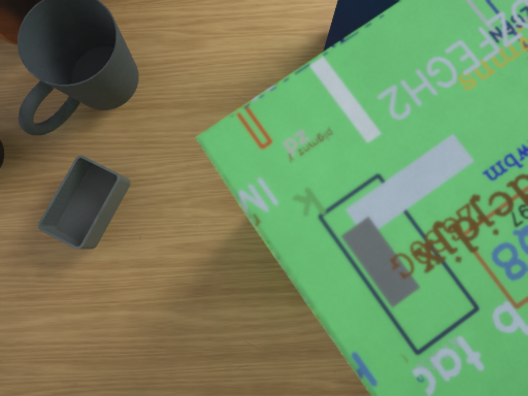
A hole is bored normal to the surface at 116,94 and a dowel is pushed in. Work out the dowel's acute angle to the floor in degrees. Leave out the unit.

6

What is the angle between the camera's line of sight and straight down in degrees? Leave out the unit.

7

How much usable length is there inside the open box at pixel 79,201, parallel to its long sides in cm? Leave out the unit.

6.4

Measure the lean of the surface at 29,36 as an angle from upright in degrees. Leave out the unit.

5

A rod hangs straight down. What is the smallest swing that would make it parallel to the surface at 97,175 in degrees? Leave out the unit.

90

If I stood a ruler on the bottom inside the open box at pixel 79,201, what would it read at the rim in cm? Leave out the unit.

2.3

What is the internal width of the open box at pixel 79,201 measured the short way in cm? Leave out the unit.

3.7

